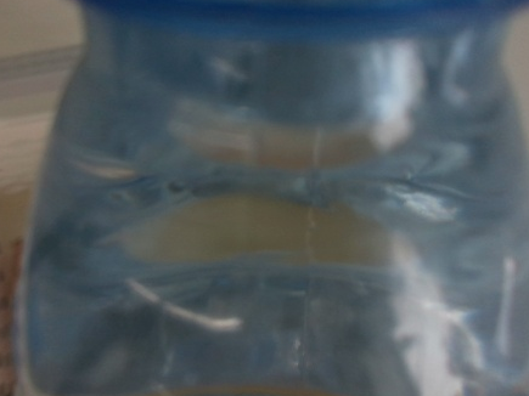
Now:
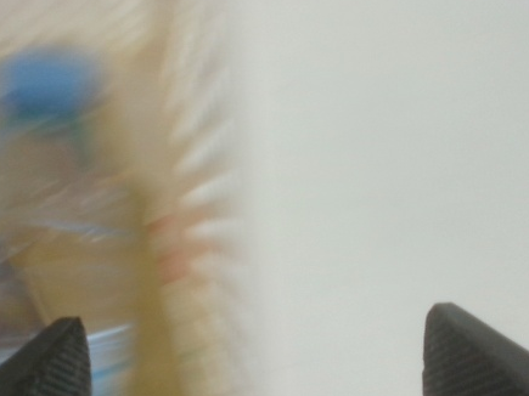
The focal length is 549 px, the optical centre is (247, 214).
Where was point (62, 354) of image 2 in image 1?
on the gripper
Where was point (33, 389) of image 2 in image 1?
on the gripper
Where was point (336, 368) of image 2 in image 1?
out of view
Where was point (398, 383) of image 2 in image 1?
out of view
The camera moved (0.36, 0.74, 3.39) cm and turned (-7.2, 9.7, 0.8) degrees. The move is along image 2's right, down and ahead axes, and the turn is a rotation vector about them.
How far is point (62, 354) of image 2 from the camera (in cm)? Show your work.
In image 1: it moves with the camera, so can't triangulate
Depth by eye ≈ 10.2 cm
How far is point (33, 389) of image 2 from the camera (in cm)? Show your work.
In image 1: it moves with the camera, so can't triangulate
Depth by eye ≈ 9.1 cm
